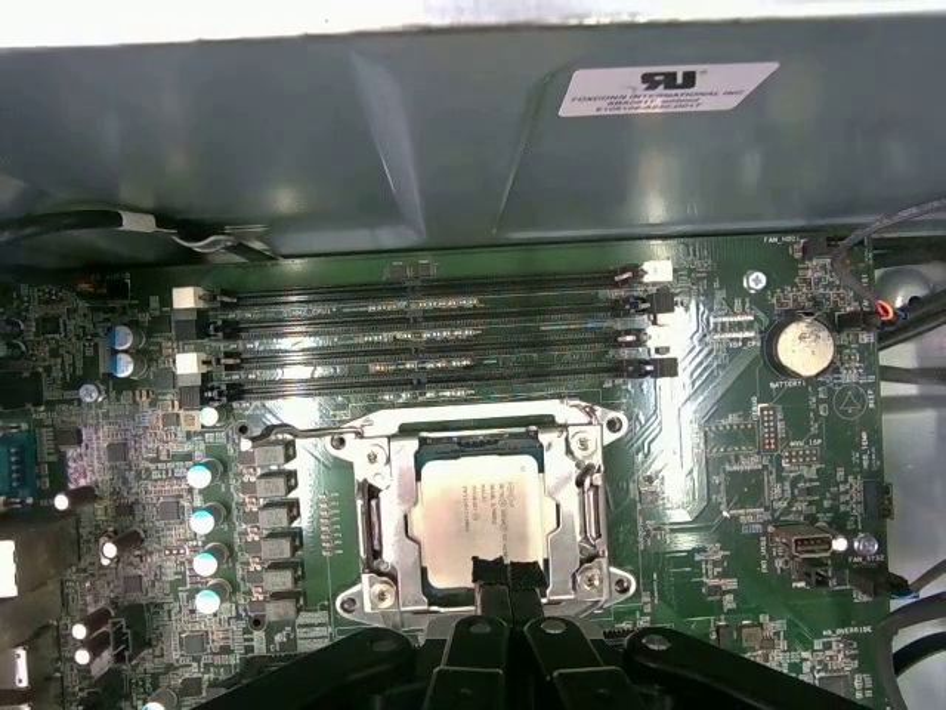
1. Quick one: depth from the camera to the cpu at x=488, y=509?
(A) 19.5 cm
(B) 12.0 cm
A
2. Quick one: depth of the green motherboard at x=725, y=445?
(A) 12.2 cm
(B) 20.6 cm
B
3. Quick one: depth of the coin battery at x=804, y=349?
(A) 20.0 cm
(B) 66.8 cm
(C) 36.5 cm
A
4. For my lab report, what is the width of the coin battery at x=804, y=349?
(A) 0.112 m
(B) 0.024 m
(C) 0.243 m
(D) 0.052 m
B
